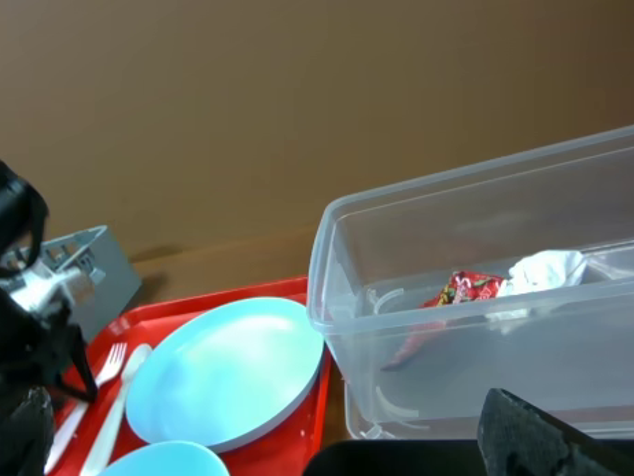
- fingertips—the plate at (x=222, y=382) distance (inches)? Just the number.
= 12.4
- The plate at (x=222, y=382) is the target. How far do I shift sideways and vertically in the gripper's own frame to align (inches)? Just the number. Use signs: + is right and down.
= -1.6, 8.0
